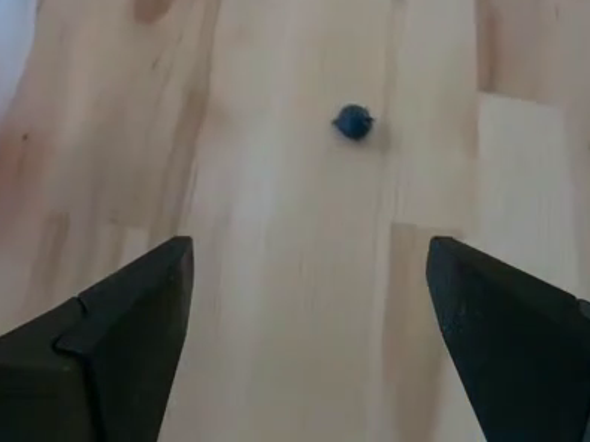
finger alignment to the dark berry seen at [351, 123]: Right: 2 centimetres, then up: 1 centimetre
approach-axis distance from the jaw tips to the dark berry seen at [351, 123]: 11 centimetres
